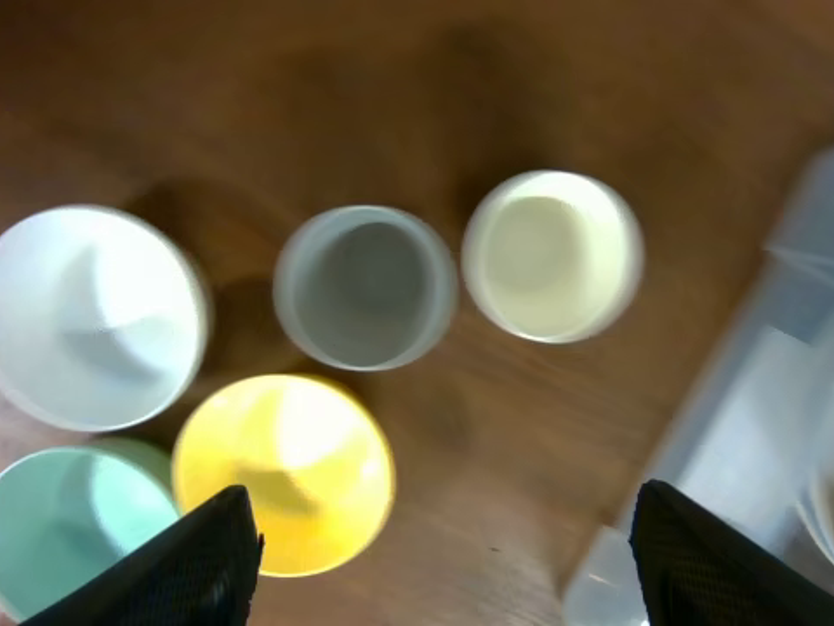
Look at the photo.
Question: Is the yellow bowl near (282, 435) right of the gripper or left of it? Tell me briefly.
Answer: Left, no doubt.

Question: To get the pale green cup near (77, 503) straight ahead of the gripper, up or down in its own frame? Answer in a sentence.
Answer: The gripper should go down.

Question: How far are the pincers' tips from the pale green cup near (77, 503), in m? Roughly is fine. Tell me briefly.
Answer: Approximately 0.37 meters.

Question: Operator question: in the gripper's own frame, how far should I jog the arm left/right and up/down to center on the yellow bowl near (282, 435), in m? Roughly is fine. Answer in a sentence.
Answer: You'd move 0.11 meters left and 0.15 meters down.

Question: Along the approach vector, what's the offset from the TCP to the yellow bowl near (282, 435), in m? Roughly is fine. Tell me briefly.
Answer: Around 0.21 meters to go.

